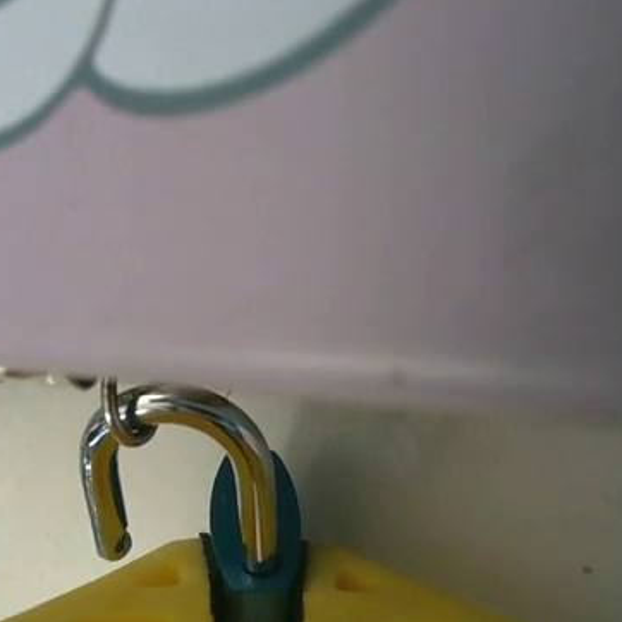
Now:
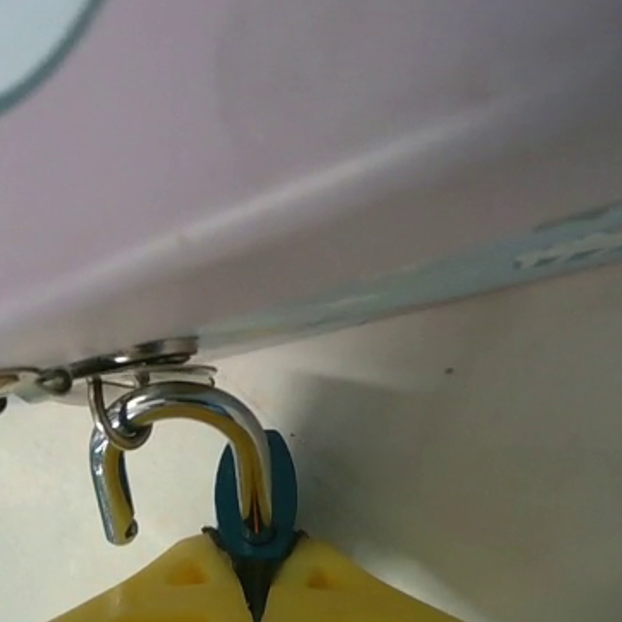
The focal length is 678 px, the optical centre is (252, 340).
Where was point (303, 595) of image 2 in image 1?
on the gripper
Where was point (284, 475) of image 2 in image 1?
on the gripper
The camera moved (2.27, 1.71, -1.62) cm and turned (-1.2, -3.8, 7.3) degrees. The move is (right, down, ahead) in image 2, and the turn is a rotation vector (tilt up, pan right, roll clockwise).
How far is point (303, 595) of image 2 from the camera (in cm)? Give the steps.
Match in image 1: it moves with the camera, so can't triangulate
Estimated depth ≈ 7.5 cm
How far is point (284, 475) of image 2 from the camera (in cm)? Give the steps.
Match in image 1: it moves with the camera, so can't triangulate
Estimated depth ≈ 10.1 cm
